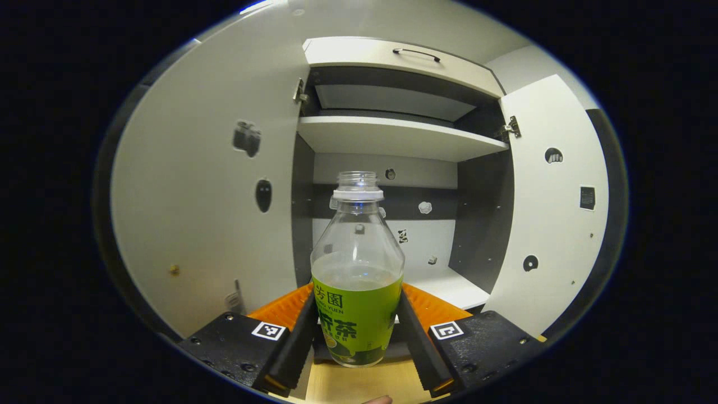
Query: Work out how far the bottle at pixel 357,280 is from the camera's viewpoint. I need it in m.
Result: 0.093
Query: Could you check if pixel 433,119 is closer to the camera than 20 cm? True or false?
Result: False
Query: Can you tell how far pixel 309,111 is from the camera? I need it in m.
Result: 0.349
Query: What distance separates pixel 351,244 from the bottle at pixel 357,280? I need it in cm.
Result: 2.5
